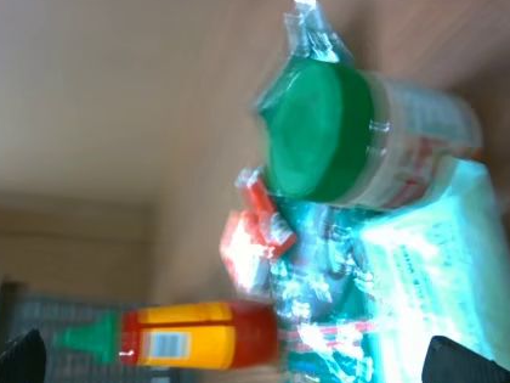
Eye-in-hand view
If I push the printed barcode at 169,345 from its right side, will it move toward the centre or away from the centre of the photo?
away from the centre
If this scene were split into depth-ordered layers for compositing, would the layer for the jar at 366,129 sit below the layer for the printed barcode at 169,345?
no
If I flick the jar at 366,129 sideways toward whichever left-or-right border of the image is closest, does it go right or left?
right
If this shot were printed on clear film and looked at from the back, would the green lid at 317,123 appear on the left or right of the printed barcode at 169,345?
left
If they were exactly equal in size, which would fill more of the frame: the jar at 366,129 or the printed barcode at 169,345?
the jar
